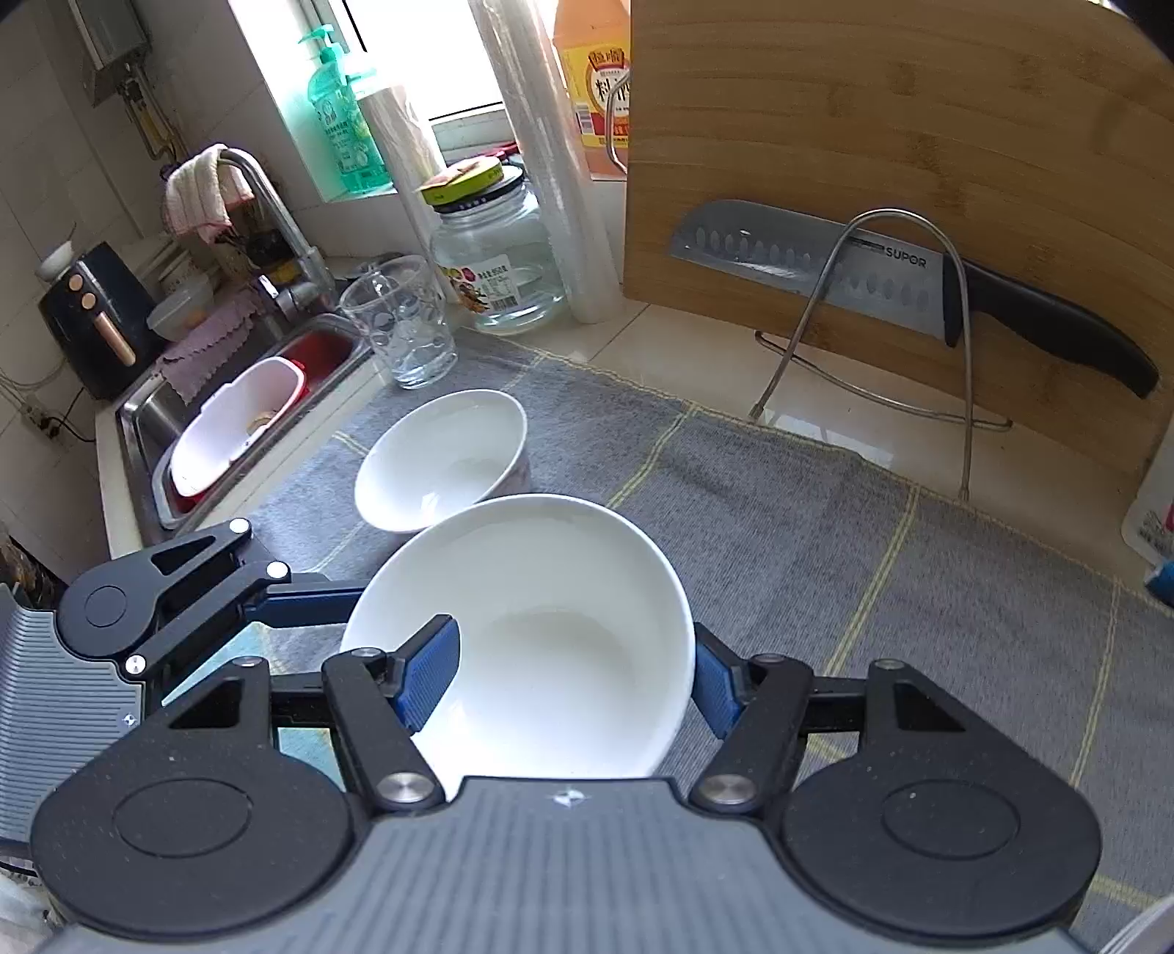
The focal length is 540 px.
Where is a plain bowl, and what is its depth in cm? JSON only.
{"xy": [458, 452], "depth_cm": 34.3}
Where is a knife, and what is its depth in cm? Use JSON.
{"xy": [890, 279], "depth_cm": 22.4}
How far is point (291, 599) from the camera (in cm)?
16.3
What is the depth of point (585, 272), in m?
0.41
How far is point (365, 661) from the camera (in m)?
0.09
